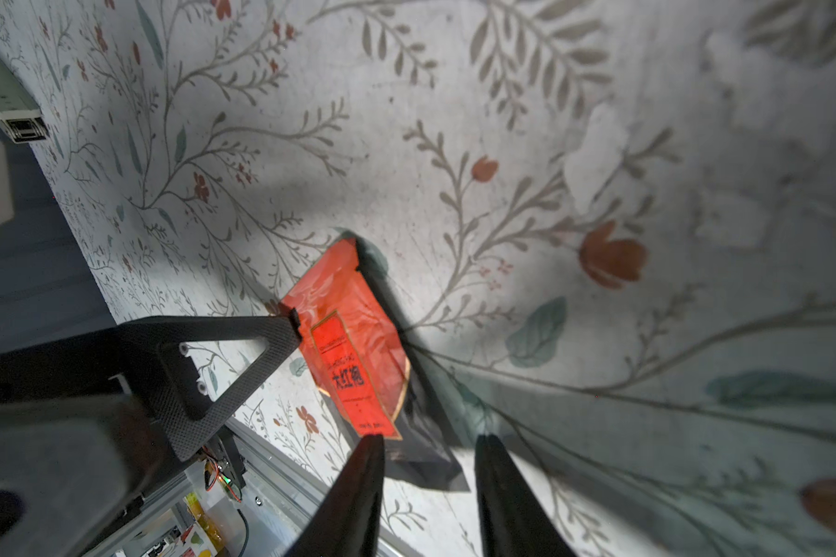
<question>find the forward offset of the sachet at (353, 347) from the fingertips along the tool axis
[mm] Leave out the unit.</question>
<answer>28</answer>
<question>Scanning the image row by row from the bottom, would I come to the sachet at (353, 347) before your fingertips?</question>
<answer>nope</answer>
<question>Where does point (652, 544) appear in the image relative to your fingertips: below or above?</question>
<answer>below</answer>
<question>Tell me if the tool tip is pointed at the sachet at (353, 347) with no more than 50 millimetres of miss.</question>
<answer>yep</answer>
